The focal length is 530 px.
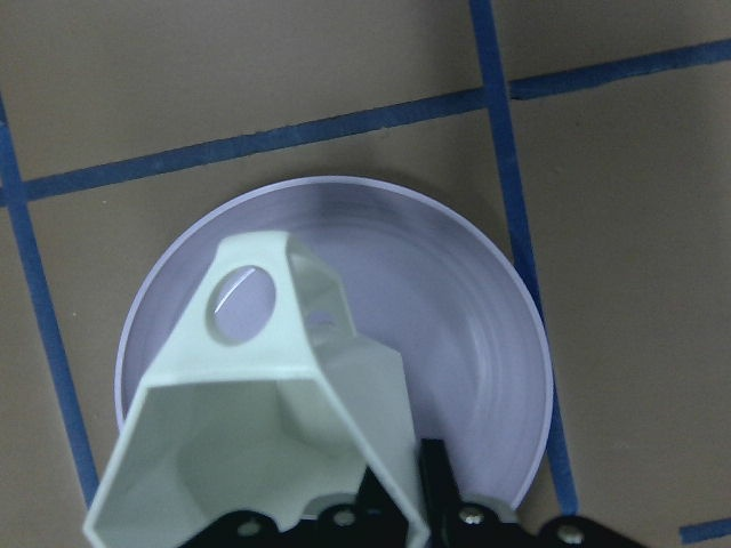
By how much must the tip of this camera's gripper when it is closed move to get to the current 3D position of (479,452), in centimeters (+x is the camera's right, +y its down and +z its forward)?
(4.2, 3.0, 9.9)

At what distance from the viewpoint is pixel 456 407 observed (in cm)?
26.1

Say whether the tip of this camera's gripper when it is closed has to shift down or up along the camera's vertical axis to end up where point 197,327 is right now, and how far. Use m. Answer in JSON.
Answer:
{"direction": "up", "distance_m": 0.043}

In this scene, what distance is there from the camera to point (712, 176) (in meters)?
0.254

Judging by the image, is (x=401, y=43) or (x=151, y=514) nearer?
(x=151, y=514)

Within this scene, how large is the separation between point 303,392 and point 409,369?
5.4 cm

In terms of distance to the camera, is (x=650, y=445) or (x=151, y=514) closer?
(x=151, y=514)

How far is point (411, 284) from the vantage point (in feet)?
0.833

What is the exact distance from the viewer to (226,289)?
0.253 m

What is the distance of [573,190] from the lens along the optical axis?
254 mm

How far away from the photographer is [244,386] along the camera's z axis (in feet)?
0.738

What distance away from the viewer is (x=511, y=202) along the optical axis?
0.835 feet

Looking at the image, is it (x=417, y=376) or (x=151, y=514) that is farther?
(x=417, y=376)

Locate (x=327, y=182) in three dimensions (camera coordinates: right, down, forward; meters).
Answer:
(-0.019, -0.040, 0.230)

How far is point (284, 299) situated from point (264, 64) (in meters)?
0.143

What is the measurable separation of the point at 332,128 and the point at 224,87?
0.054 m

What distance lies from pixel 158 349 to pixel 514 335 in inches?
6.58

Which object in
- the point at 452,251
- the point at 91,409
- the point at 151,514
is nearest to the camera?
the point at 151,514

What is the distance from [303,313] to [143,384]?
4.6 cm

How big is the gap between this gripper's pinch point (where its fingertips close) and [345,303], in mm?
99

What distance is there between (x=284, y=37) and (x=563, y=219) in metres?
0.158

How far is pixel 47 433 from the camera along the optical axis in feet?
0.880

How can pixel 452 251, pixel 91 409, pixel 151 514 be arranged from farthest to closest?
1. pixel 91 409
2. pixel 452 251
3. pixel 151 514

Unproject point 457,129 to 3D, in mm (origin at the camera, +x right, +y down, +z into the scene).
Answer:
(41, -68, 251)

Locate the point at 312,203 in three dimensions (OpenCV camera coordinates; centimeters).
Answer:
(-2.6, -3.2, 24.0)

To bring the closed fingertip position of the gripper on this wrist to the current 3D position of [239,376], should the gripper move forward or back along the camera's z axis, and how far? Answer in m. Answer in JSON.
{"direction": "back", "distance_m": 0.019}

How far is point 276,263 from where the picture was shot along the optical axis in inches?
6.62
